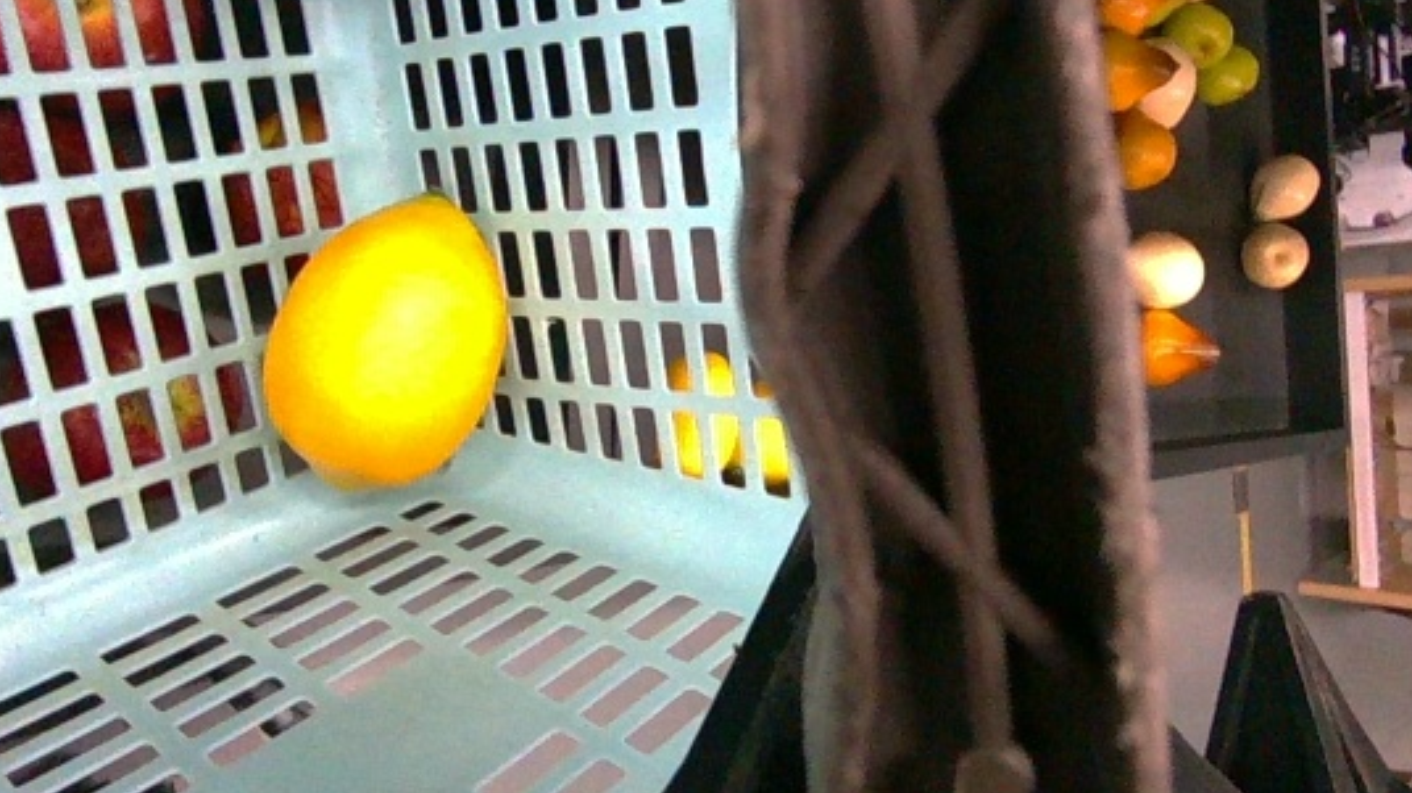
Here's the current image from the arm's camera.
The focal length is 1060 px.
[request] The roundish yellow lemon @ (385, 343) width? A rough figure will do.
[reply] Around 8 cm across.
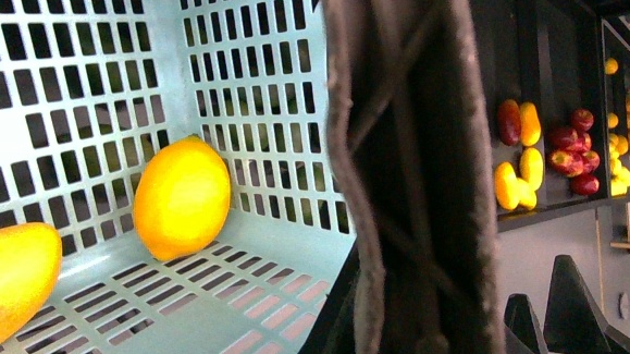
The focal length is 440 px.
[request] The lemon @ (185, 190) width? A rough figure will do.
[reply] Around 7 cm across.
